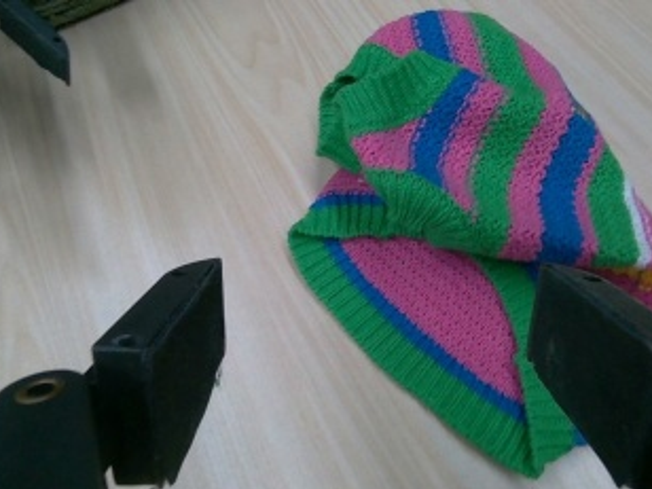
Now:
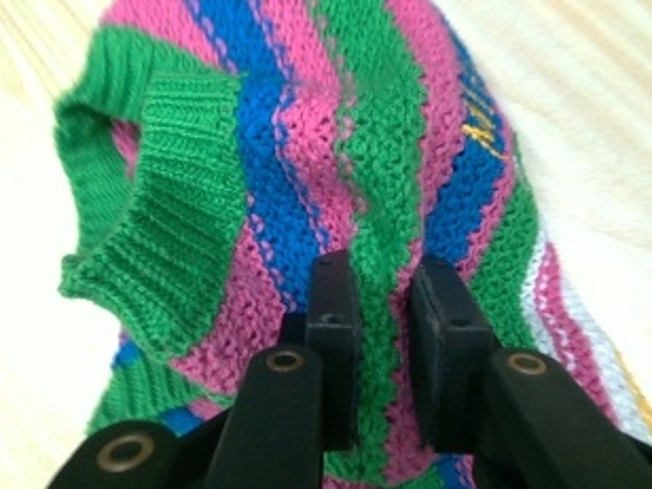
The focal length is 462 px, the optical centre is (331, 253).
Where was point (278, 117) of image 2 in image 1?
[467, 104]
